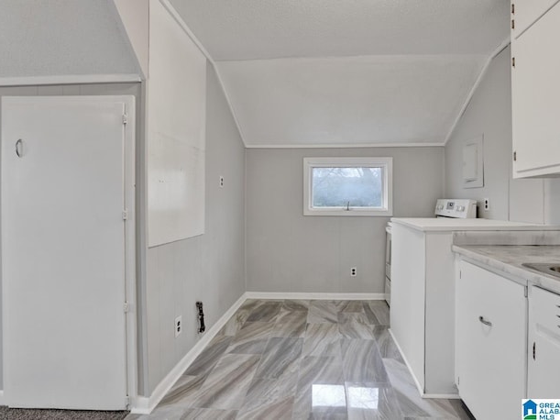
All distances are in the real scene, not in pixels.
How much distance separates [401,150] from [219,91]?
2.30 metres

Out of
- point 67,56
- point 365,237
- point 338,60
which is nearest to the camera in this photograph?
point 67,56

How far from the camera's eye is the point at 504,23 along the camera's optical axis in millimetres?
2287

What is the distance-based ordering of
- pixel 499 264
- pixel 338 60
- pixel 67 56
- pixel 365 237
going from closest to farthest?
pixel 499 264 < pixel 67 56 < pixel 338 60 < pixel 365 237

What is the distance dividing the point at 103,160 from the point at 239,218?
2.16 m

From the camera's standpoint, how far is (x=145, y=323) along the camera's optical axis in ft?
6.28

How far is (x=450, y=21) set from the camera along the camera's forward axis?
2.25 meters

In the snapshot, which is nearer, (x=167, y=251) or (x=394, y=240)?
(x=167, y=251)

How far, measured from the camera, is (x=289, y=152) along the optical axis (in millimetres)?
4132

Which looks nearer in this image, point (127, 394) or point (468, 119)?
point (127, 394)

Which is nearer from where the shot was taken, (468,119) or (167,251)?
(167,251)

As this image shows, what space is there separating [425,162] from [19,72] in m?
3.91

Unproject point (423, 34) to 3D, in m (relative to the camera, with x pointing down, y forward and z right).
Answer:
(-1.31, 2.42, 1.07)

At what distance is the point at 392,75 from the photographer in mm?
3064

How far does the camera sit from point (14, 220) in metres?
1.92

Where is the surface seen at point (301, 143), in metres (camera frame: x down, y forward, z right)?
(-0.83, 4.06, 0.27)

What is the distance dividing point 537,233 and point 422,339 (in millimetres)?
940

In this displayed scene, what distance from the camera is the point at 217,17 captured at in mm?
2213

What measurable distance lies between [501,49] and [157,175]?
2.84m

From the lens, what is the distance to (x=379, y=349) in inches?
105

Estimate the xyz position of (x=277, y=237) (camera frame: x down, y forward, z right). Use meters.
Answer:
(0.35, 4.15, -0.03)

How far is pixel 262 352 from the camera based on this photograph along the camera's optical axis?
2634mm

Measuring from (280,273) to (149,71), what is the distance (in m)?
2.87
